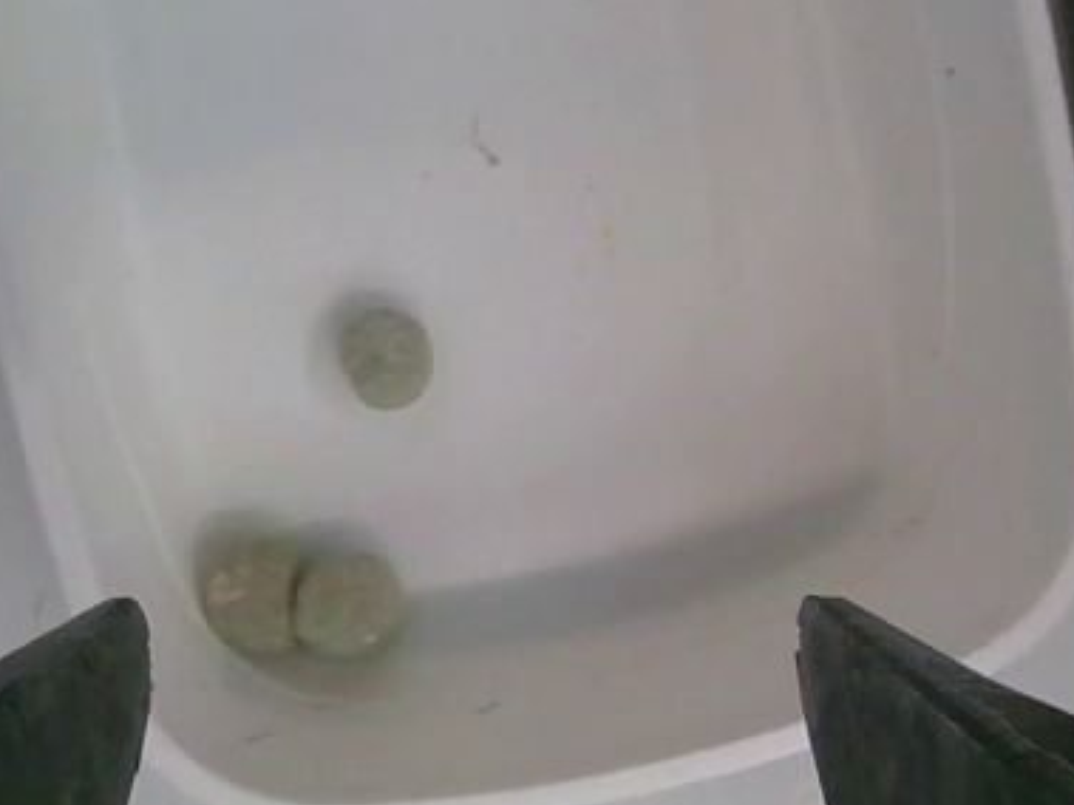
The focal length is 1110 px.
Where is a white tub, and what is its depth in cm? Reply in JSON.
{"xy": [678, 103], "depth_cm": 35.8}
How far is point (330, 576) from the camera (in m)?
0.330
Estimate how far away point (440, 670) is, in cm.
34.8
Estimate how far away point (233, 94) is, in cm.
34.4
